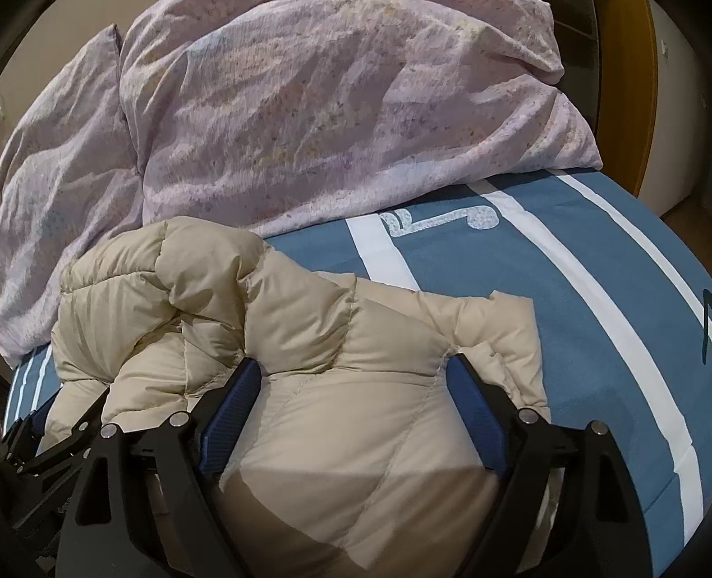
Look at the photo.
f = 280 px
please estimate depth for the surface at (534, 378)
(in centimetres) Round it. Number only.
9
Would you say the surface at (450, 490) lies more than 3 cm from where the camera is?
Yes.
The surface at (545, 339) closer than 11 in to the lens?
Yes.
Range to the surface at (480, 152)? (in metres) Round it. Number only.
0.21
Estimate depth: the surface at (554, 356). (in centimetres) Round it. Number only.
13
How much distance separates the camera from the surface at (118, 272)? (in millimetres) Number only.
98
